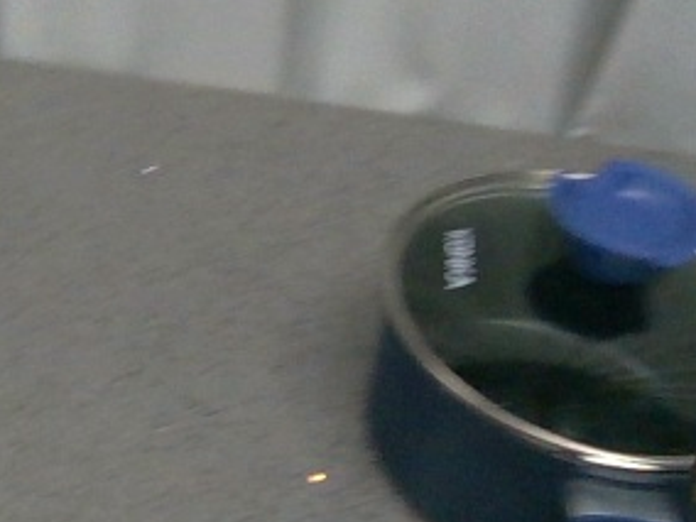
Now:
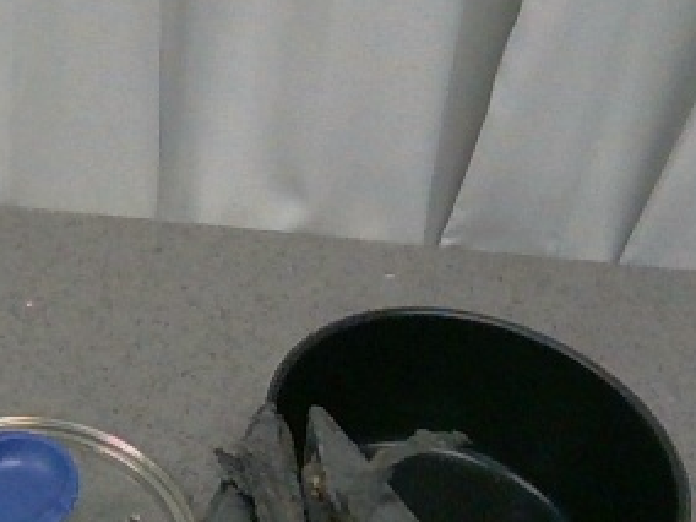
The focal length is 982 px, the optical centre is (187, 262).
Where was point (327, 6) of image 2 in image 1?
out of view
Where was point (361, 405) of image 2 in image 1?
hidden
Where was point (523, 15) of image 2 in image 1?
out of view
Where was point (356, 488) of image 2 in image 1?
on the gripper
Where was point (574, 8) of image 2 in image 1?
out of view
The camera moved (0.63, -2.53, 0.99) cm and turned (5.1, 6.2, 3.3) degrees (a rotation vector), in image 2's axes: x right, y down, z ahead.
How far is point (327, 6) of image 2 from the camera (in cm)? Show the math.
Match in image 1: out of view, so can't triangulate
Depth ≈ 59.6 cm
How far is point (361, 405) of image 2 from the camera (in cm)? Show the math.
Match in image 1: hidden, so can't triangulate
Depth ≈ 48.4 cm
